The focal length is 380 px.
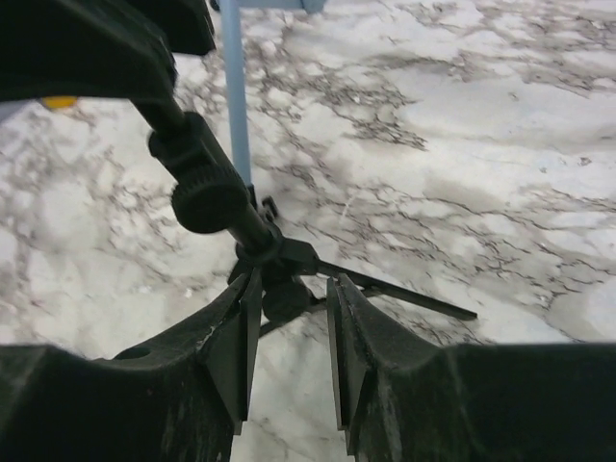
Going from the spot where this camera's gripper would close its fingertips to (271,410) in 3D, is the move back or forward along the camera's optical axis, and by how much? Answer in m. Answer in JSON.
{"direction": "forward", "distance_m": 0.069}

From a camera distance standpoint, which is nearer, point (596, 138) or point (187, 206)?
point (187, 206)

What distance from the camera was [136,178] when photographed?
37.5 cm

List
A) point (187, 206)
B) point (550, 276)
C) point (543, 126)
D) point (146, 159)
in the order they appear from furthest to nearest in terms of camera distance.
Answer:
1. point (146, 159)
2. point (543, 126)
3. point (550, 276)
4. point (187, 206)

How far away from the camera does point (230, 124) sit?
0.275 metres

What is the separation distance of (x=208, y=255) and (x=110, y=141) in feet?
0.771

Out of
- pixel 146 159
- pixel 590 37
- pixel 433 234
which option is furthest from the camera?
pixel 146 159

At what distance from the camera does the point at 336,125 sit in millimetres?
332

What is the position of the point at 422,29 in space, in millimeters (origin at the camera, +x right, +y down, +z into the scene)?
(110, -203, 371)

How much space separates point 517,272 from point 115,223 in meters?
0.329

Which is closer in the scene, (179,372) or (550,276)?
(179,372)

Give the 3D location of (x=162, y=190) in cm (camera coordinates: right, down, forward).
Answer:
(-14.0, -4.1, 35.4)

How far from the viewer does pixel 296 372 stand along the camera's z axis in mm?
226

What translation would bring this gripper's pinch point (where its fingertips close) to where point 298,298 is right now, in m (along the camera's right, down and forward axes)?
(0.000, 0.009, 0.018)

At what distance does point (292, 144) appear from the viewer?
335 millimetres

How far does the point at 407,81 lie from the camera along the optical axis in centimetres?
33.6

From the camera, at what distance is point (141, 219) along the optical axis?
0.340m

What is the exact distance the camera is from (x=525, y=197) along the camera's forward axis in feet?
0.800

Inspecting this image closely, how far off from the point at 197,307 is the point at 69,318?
4.66 inches

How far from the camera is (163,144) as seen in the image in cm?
10.9

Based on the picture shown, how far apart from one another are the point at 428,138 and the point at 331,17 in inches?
9.13

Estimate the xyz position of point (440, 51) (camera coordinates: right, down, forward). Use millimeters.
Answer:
(119, -168, 345)

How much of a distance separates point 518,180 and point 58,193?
1.434 ft

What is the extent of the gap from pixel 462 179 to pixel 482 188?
0.015 meters

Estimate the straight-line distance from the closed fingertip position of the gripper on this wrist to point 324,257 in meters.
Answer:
0.116

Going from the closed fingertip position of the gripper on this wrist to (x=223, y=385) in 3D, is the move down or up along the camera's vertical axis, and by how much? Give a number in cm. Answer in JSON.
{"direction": "down", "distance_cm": 1.7}

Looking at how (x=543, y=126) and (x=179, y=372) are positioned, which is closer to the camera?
(x=179, y=372)
